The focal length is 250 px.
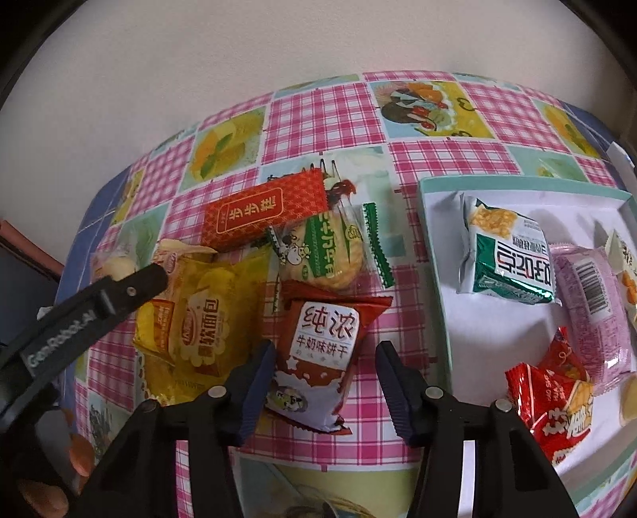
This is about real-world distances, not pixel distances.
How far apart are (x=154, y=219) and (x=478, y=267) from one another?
0.326 meters

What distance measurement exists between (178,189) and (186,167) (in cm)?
3.9

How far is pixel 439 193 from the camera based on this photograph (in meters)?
0.141

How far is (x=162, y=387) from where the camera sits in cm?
15.8

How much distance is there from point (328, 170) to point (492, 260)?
0.489ft

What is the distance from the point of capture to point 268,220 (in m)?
0.177

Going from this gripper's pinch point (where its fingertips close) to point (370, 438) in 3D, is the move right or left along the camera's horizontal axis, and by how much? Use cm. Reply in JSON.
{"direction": "right", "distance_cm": 2.6}

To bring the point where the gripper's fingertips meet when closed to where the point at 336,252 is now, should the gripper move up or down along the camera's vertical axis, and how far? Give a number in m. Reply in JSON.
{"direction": "up", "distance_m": 0.053}

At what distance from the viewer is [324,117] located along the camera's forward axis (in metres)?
0.222

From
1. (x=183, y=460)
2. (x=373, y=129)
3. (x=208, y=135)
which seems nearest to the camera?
(x=183, y=460)

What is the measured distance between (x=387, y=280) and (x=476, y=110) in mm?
243

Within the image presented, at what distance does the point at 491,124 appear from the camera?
17.7cm

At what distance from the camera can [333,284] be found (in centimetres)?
13.6

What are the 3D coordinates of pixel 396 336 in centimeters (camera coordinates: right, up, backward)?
(4.3, -3.2, -13.5)

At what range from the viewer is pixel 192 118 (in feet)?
0.985

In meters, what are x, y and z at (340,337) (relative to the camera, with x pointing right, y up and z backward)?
(0.009, -0.028, -0.119)

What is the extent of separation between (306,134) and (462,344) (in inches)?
9.13

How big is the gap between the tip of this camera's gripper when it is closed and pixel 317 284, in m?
0.036

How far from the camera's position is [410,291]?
0.143 metres

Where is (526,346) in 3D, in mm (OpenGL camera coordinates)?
(124, -40, -107)

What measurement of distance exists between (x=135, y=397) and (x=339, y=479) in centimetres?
19.3

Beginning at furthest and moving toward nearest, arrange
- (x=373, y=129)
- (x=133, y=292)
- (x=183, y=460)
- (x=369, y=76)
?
(x=369, y=76) > (x=373, y=129) > (x=183, y=460) > (x=133, y=292)

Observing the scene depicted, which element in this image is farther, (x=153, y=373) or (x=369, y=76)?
(x=369, y=76)

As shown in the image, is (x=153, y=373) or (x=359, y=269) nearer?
(x=359, y=269)

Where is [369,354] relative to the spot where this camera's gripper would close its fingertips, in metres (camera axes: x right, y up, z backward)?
(0.026, -0.006, -0.006)

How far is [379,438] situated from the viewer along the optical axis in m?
0.115
